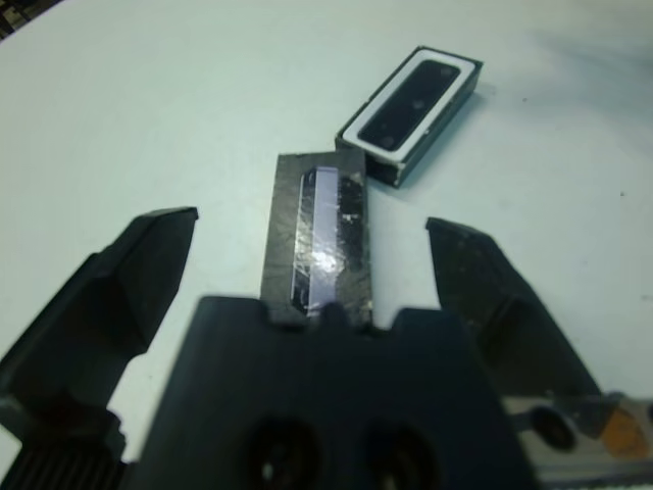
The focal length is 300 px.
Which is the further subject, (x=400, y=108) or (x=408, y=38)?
(x=408, y=38)

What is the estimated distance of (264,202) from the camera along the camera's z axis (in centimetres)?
19.6

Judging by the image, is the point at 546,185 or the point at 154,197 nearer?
the point at 546,185

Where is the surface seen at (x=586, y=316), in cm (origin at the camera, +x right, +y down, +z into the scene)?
(13.0, 3.3, 13.9)

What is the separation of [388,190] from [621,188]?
0.419ft

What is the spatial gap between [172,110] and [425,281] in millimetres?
240

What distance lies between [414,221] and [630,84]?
0.186 m

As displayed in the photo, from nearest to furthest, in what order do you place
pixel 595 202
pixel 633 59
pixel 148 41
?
1. pixel 595 202
2. pixel 633 59
3. pixel 148 41

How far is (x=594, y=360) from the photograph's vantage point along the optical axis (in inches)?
5.13

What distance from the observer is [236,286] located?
0.173 meters

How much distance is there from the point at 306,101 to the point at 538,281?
194 millimetres

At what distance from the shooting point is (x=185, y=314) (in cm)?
17.1

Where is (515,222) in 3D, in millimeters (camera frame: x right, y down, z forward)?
(113, -13, 164)

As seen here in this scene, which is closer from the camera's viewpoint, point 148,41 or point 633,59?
point 633,59

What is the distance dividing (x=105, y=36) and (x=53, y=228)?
26.3 centimetres

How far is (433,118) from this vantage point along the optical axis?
179 mm

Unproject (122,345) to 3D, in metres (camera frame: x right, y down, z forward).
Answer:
(-0.046, 0.025, 0.075)

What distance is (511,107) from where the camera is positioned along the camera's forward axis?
7.86 inches

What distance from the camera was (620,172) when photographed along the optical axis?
16.8 cm

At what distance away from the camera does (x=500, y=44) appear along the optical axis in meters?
0.229

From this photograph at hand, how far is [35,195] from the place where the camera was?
0.774 feet

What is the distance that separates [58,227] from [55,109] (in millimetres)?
151

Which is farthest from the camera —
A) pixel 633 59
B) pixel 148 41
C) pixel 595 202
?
pixel 148 41
